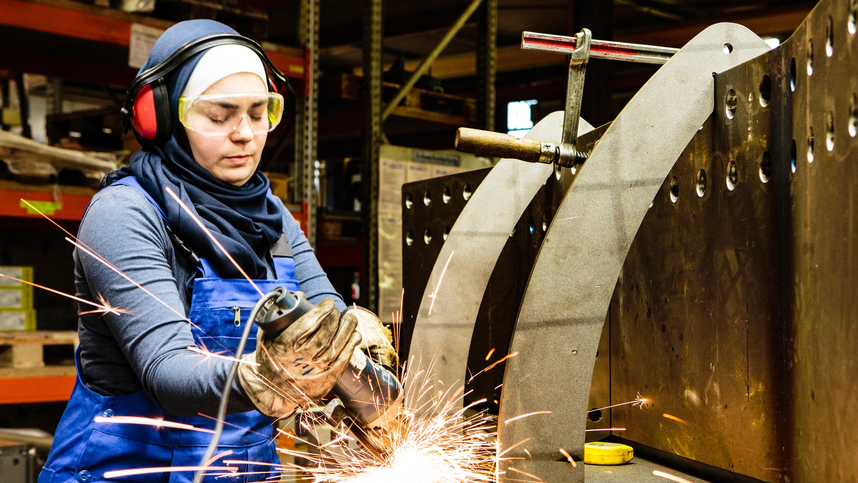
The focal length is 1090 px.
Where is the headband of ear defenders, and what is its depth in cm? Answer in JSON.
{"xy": [158, 92], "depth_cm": 162.3}
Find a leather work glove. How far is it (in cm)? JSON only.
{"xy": [299, 361], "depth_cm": 130.4}
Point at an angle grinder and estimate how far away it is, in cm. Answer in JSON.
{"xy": [355, 384], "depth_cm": 162.1}
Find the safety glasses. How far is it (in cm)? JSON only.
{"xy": [231, 112], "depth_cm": 164.8}
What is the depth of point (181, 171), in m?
1.655
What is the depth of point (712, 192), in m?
1.427
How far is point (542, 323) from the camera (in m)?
1.315
